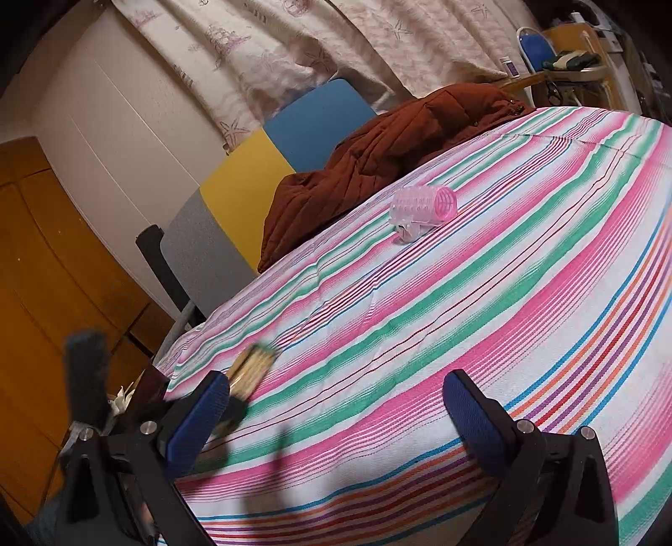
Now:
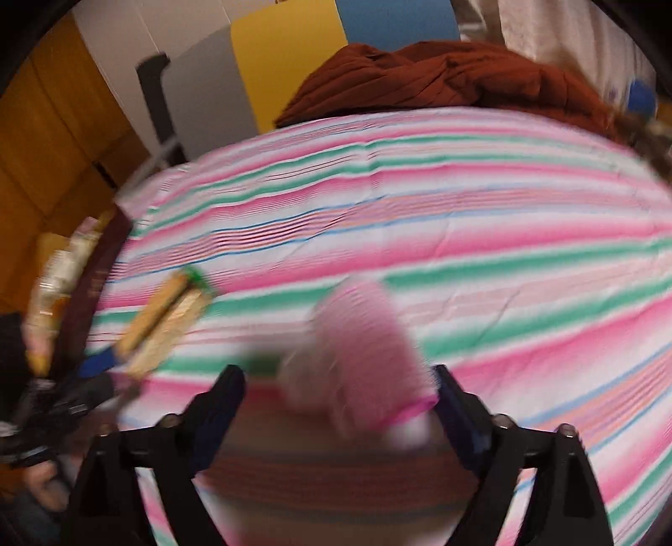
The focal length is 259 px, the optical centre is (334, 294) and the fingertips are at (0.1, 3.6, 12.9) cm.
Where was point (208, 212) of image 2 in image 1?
[215, 358]
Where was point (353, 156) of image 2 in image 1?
[306, 278]
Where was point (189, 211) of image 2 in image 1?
[202, 361]
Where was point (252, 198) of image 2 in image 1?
[243, 338]
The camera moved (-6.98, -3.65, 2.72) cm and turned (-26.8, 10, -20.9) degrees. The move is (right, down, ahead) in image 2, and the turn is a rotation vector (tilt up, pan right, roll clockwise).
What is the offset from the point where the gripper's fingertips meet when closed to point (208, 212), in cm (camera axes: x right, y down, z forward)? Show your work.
In image 1: (215, 358)
Lens distortion: large, but it mostly cancels out here
Corrected for the turn = (215, 358) rotated by (26.8, -10, 20.9) degrees = (155, 174)
Shift in x = 155 - 208 = -53 px
Pixels from centre = 155 - 334 = -179 px
Depth = (focal length × move right - pixels from centre × move ahead) / shift = (259 × (-6.98) - (-179) × 2.72) / (-53) = (-1807.82 - (-486.88)) / (-53) = -1320.94 / (-53) = 24.9 cm
Right of the camera ≈ -13.8 cm
Down from the camera ≈ -9.0 cm
Offset = (right, down, depth) - fingertips = (-13.8, -9.0, 24.9) - (0.1, 3.6, 12.9) = (-13.9, -12.6, 12.0) cm
If I closed now, would that point be between the fingertips? no
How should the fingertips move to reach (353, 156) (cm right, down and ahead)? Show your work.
In image 1: (306, 278)
Lens distortion: large, but it mostly cancels out here
Corrected for the turn = (306, 278) rotated by (26.8, -10, 20.9) degrees = (285, 121)
Shift in x = 285 - 353 = -68 px
Pixels from centre = 285 - 334 = -49 px
Depth = (focal length × move right - pixels from centre × move ahead) / shift = (259 × (-6.98) - (-49) × 2.72) / (-68) = (-1807.82 - (-133.28)) / (-68) = -1674.54 / (-68) = 24.6 cm
Right of the camera ≈ 1.9 cm
Down from the camera ≈ -14.6 cm
Offset = (right, down, depth) - fingertips = (1.9, -14.6, 24.6) - (0.1, 3.6, 12.9) = (1.8, -18.2, 11.7) cm
If I closed now, would that point be between the fingertips? no
